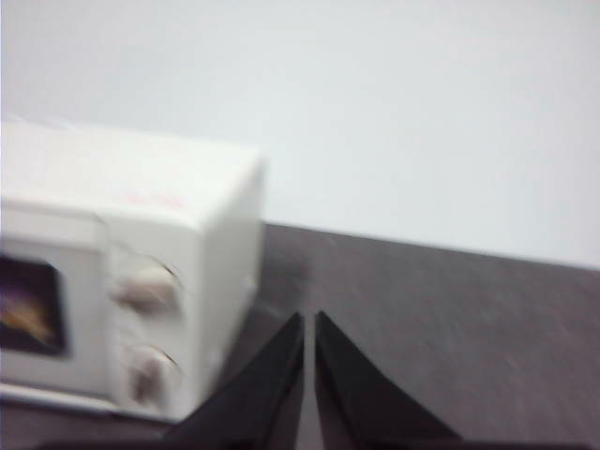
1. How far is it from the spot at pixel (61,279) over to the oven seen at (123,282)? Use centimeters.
about 4.7 centimeters
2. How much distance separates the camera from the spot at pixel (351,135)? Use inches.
about 27.0 inches
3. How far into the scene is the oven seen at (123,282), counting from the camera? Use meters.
about 0.281 meters
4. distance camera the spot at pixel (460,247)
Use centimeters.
about 74.3 centimeters
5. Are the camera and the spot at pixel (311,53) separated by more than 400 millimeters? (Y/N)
Y
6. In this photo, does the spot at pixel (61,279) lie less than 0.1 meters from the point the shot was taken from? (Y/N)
N
